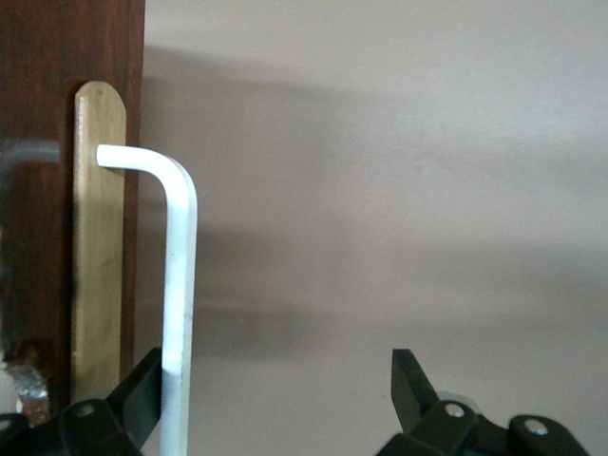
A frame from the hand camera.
Lining my fingers up with the handle takes a sideways move of 5.4 cm left.
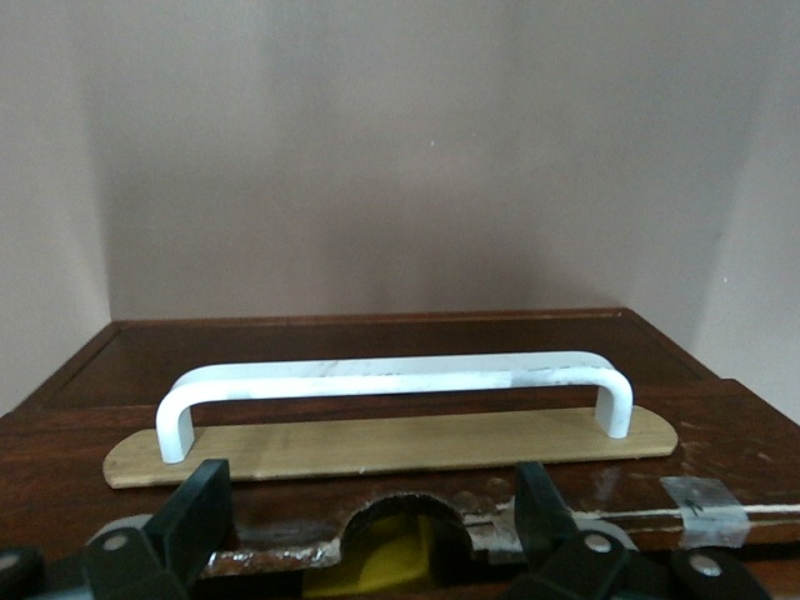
Lining my fingers up with the handle takes a sideways move of 5.1 cm right.
